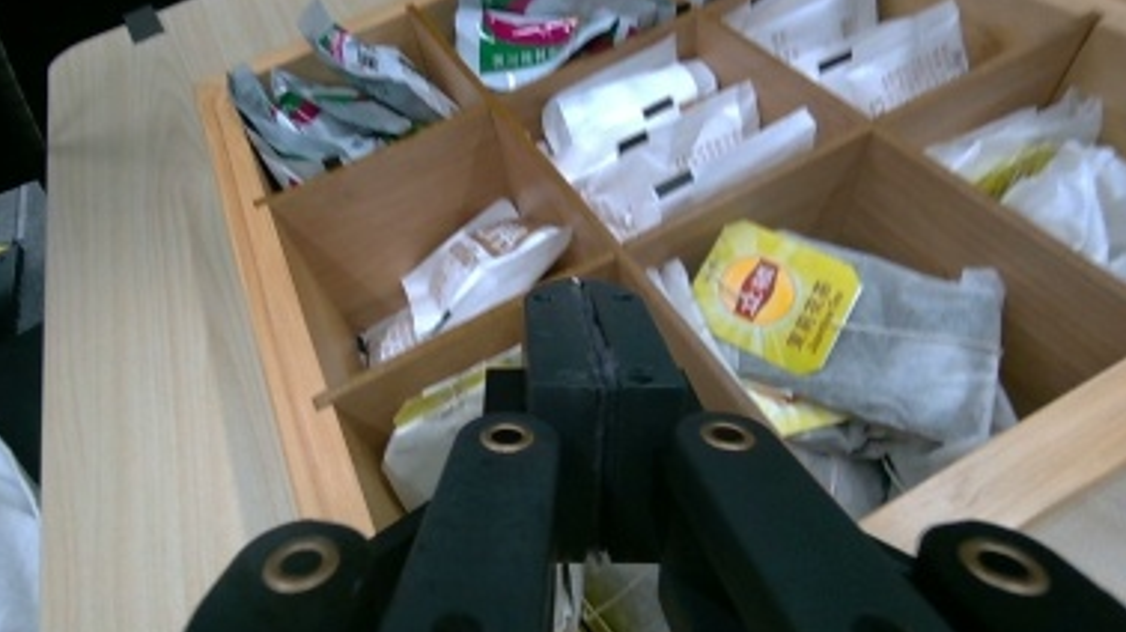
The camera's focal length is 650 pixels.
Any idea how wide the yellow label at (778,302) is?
To fit around the yellow label at (778,302), the fingers should spread 32 mm.
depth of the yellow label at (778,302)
The range from the camera to the yellow label at (778,302) is 141 mm.
